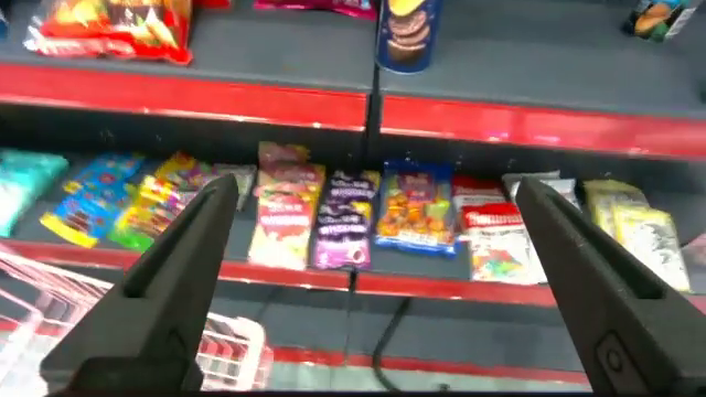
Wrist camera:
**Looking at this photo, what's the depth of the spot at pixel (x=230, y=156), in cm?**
86.7 centimetres

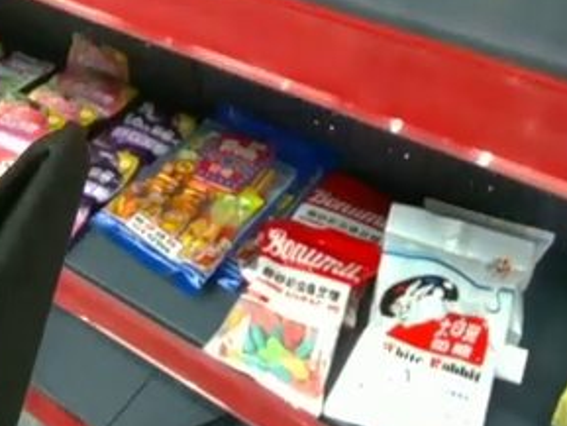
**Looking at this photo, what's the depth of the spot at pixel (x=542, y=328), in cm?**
63.9 centimetres

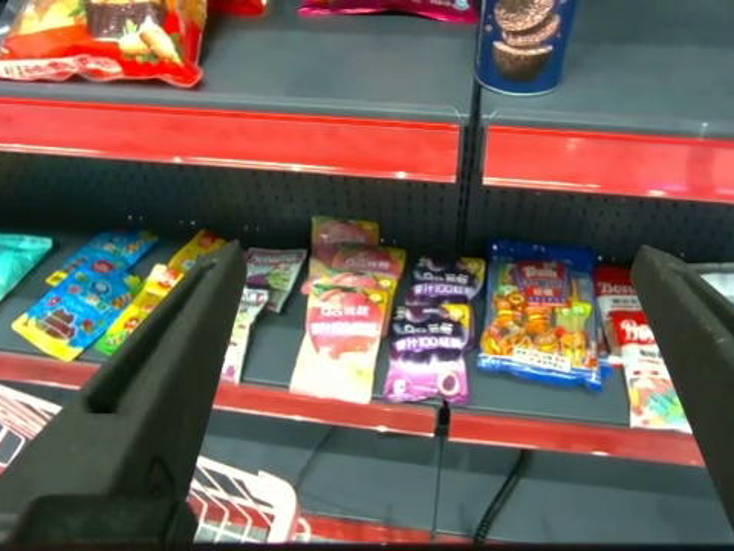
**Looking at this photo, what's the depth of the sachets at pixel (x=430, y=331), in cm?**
69.4 centimetres

